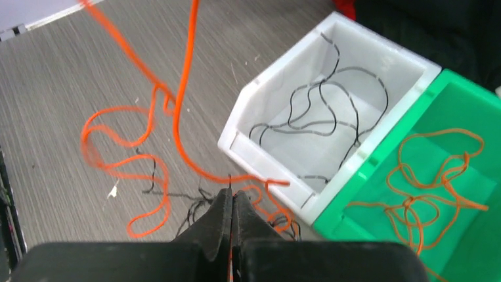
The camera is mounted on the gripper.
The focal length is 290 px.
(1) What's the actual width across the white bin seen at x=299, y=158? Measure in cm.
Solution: about 11.9 cm
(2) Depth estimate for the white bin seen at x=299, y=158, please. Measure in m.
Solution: about 0.308 m
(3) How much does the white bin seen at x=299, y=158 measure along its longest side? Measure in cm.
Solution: about 18.2 cm
